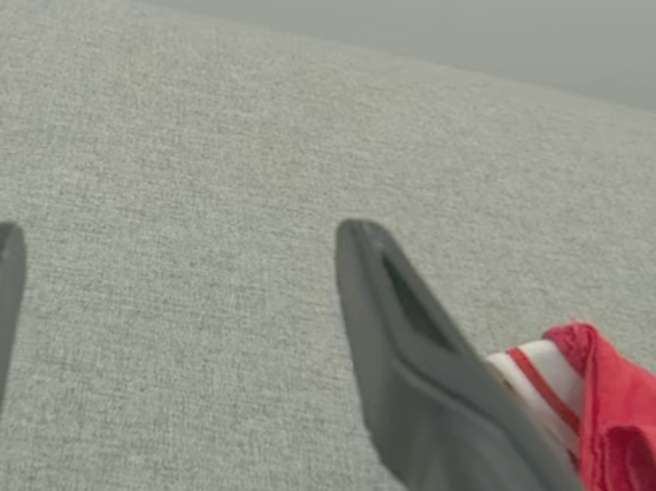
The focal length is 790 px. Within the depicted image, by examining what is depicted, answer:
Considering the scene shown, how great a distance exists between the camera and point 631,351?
0.30 m

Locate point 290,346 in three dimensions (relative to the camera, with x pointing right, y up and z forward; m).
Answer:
(-0.012, -0.030, 0.245)

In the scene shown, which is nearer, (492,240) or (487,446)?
(487,446)

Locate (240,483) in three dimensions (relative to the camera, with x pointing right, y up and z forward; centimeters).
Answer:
(-2.3, -6.1, 20.7)

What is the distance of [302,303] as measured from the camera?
0.853 ft

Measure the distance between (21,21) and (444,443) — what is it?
0.34 metres

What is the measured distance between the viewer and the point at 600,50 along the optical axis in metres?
0.74

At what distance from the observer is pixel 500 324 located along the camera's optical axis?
0.939ft

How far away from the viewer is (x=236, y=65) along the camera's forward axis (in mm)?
380

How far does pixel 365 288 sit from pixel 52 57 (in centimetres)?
27.5

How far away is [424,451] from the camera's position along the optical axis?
84mm

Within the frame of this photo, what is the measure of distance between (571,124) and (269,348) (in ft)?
0.87

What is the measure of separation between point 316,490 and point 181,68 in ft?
0.70

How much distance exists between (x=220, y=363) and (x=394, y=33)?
0.54m

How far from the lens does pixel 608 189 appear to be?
0.39m

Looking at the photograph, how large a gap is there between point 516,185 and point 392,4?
0.38 meters

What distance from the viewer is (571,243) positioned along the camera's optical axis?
33.9 centimetres

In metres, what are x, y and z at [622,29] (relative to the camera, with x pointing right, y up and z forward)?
(0.246, 0.186, 0.729)

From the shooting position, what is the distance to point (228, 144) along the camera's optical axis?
0.32m
